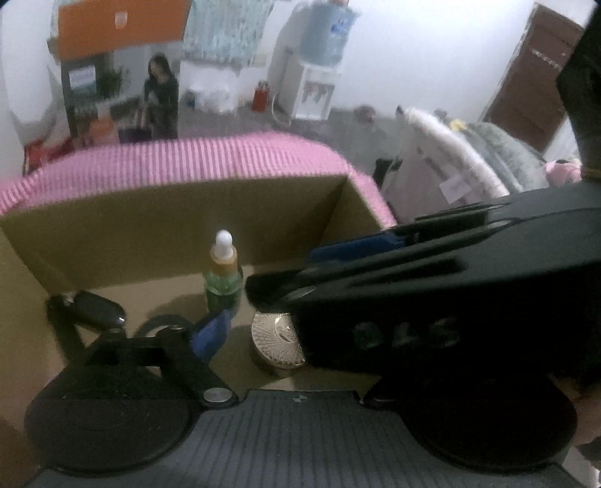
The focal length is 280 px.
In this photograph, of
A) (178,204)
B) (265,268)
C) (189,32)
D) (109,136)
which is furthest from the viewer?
(189,32)

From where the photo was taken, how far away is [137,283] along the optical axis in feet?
0.745

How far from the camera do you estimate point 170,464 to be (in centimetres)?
3.7

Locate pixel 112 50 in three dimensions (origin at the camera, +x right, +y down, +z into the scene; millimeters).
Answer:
(-573, -595, 543)

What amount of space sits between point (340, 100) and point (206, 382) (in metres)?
1.910

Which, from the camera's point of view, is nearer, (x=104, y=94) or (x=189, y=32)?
(x=104, y=94)

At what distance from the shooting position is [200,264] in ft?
0.800

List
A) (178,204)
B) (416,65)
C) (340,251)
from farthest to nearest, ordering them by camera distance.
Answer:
(416,65) > (178,204) > (340,251)

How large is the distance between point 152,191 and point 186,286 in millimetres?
103

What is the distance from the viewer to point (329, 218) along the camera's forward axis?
26.2 centimetres

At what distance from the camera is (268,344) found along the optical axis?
192 millimetres

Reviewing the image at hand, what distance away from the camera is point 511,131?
1.937 meters

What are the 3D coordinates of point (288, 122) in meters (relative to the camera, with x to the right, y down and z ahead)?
(-0.076, -0.686, 1.435)

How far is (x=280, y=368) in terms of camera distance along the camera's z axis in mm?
196

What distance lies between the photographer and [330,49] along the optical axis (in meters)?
1.206

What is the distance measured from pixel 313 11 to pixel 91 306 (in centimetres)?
157.8

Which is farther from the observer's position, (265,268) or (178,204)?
(265,268)

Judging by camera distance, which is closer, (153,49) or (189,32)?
(153,49)

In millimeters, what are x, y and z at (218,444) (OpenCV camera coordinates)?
(-17, 39, 45)

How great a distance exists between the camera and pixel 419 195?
0.633 m

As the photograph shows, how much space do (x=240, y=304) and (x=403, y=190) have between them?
1.880ft

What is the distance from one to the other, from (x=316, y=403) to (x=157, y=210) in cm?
17.3

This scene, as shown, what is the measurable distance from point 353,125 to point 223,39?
941 mm
